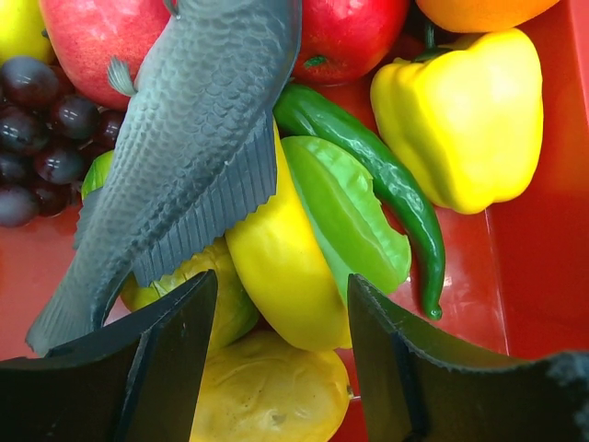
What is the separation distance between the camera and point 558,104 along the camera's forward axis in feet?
0.550

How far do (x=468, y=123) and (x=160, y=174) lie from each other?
0.136 m

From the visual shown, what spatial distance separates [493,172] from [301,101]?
104 millimetres

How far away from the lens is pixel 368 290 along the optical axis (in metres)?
0.121

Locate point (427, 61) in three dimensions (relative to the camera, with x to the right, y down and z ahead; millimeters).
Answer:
(61, -79, 172)

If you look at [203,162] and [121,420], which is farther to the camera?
[203,162]

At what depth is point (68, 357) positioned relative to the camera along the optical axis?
0.218 feet

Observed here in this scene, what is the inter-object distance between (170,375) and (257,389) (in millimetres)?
68

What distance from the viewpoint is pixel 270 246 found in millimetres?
138

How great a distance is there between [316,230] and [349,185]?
0.028 meters

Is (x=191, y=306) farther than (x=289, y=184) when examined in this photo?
No

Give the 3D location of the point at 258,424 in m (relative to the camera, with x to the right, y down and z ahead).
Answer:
(-0.018, 0.084, 0.150)

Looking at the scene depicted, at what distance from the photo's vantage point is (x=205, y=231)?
0.136 metres

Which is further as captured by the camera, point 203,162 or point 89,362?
point 203,162

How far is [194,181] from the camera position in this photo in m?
0.130

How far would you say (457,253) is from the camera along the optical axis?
0.226 metres

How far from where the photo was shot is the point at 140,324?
3.55 inches

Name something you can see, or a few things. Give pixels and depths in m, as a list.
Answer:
- grey fish (193, 157): 0.128 m
- yellow fruit (285, 267): 0.138 m
- red tray (543, 258): 0.192 m
